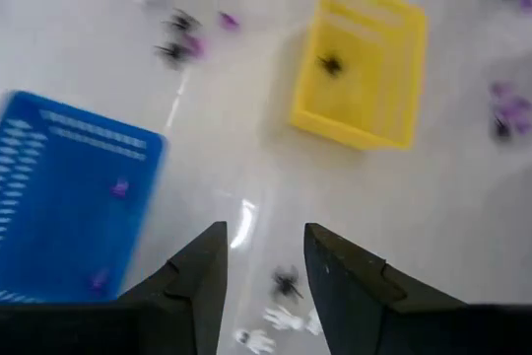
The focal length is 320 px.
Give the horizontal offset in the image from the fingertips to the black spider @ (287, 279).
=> 3.5 centimetres to the right
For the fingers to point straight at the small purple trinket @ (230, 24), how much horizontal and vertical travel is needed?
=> 2.0 centimetres to the left, 9.6 centimetres up
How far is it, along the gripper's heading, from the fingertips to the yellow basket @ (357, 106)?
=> 25.1 centimetres
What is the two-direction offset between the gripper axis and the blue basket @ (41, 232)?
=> 17.0 centimetres to the left, 7.1 centimetres down
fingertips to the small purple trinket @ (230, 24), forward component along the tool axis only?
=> 26.9 centimetres
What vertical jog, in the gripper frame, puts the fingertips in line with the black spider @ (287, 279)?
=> 13.1 centimetres down
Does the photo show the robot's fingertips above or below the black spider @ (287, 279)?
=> above
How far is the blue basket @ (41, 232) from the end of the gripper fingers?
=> 22.6 centimetres
